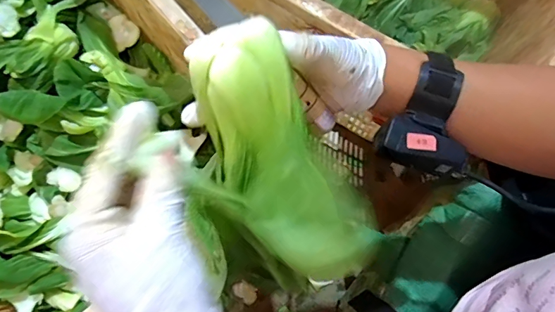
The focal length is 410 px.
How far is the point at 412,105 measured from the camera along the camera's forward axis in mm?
342

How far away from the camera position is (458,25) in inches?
31.37

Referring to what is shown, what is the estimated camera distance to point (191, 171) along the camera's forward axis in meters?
0.253

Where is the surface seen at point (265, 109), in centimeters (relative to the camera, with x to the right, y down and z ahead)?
(-0.7, -2.9, 25.7)

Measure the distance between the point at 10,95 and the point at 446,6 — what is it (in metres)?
0.772

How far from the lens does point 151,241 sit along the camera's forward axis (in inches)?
8.35

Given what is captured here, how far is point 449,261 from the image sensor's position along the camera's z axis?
0.512m

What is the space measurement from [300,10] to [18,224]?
20.67 inches

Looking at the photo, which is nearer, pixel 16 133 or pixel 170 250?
pixel 170 250

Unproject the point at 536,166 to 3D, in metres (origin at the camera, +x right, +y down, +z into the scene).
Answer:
(0.217, 0.009, 0.347)

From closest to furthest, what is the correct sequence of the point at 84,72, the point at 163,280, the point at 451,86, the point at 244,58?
the point at 163,280, the point at 244,58, the point at 451,86, the point at 84,72

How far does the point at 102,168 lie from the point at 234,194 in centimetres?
8.4

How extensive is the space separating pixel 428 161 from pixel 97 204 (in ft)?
0.806

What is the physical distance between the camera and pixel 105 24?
0.654m

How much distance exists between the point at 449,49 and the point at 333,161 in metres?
0.316

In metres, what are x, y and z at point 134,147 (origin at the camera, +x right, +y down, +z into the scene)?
(-0.082, -0.005, 0.237)

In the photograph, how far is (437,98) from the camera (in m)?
0.332

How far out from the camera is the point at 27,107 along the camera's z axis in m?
0.553

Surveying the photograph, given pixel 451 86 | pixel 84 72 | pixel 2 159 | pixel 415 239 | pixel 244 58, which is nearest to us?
pixel 244 58

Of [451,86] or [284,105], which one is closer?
[284,105]

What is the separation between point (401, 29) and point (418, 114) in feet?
1.840

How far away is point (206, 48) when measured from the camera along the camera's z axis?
265 mm

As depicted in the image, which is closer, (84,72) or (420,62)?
(420,62)
